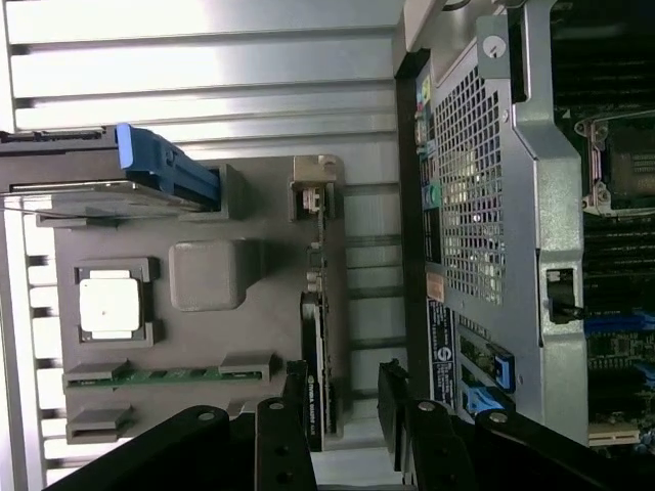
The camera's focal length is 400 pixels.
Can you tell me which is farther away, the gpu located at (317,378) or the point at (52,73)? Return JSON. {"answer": "point at (52,73)"}
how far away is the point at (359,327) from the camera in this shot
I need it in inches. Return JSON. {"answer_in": 12.4}
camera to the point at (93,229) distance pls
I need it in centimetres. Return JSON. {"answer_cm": 29.9}
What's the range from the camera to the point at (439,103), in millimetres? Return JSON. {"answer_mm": 243}
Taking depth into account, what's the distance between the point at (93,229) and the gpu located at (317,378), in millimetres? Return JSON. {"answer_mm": 202}
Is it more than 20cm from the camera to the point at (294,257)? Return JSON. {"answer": true}
